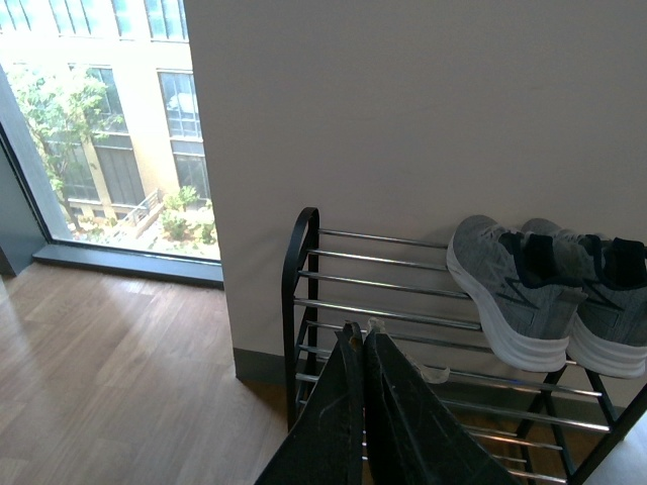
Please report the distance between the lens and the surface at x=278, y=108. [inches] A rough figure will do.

24 inches

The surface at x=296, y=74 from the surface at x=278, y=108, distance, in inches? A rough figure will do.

2 inches

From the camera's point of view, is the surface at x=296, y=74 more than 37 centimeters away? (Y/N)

Y

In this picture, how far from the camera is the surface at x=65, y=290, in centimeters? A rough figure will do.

132 centimeters

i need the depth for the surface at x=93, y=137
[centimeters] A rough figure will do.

122 centimeters

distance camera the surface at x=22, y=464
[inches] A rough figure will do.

33 inches

